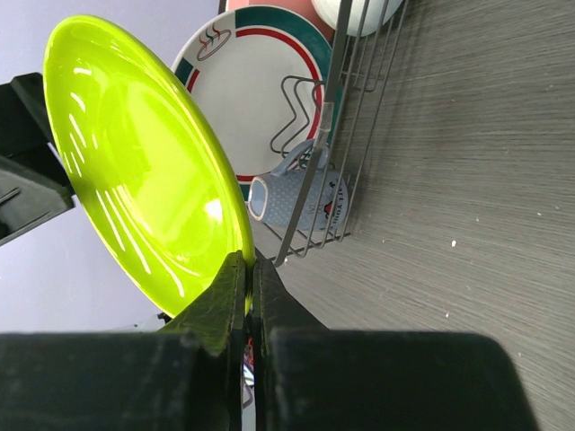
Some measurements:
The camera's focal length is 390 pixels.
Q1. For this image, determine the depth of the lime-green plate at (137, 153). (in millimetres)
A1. 187 mm

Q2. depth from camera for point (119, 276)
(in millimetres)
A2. 843 mm

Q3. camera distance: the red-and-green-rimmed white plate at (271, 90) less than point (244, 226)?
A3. No

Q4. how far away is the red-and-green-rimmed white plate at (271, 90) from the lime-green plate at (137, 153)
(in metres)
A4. 0.252 m

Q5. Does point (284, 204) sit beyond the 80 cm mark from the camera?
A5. No

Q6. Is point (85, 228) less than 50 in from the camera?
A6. Yes

